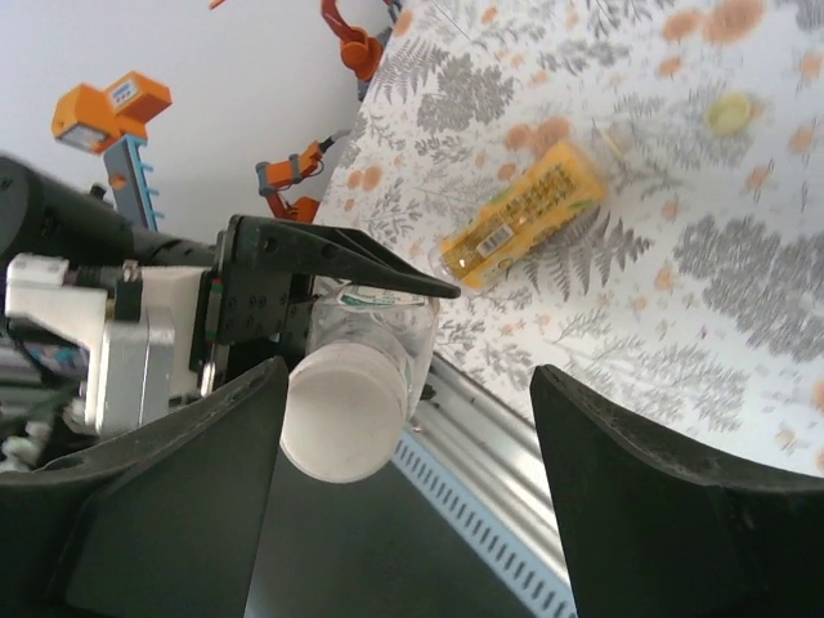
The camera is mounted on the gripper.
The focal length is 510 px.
> Which of the orange-yellow bottle at <522, 219> or the loose pale yellow cap at <728, 113> would be the wrong answer to 'which is bigger in real life?'
the loose pale yellow cap
> If an ultrasonic sensor beside the lens pinged both, which echo would return first: the whitish cap at <337, 419> or the loose pale yellow cap at <728, 113>?
the whitish cap
> If an editor dragged the two together until they overlapped, respecting occlusion by depth, which of the whitish cap at <337, 419> or the loose pale yellow cap at <728, 113> would get covered?
the loose pale yellow cap
> When the loose pale yellow cap at <728, 113> and the whitish cap at <337, 419> are slid together sideways, which edge of the loose pale yellow cap at <728, 113> makes contact, right or left?
left
> Which one, the loose pale yellow cap at <728, 113> or the orange-yellow bottle at <522, 219>, is not the rightmost of the two?
the orange-yellow bottle
> Which side of the whitish cap at <337, 419> is the orange-yellow bottle at <522, 219> on, right or left?
right
